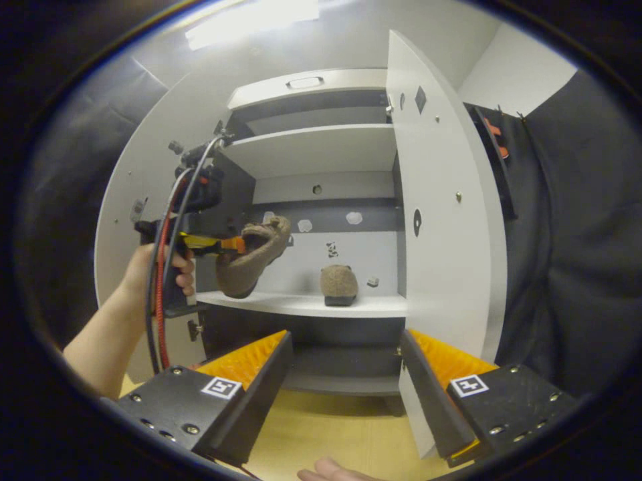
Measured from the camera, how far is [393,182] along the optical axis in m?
0.65

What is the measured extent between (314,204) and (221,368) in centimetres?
65.0

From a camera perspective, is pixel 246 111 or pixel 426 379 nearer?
pixel 426 379

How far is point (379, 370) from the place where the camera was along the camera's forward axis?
439 mm

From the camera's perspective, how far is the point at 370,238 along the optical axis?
2.138ft

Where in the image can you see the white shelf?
(311, 304)

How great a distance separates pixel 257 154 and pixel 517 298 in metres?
1.14

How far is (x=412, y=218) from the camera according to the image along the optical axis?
0.31 meters

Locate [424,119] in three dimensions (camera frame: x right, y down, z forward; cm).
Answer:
(11.8, -16.7, 19.6)

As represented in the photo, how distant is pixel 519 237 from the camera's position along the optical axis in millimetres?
588

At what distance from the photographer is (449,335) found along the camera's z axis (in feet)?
0.50

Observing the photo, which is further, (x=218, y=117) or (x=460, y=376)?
(x=218, y=117)

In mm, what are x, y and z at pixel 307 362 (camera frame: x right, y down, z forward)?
(-48, 391, 518)

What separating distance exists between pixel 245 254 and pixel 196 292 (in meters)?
0.24

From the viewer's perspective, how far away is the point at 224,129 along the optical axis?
0.50 m

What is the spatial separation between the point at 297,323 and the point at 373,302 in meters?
0.32

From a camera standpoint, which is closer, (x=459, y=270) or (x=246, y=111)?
(x=459, y=270)

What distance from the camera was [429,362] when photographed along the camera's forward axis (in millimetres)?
88
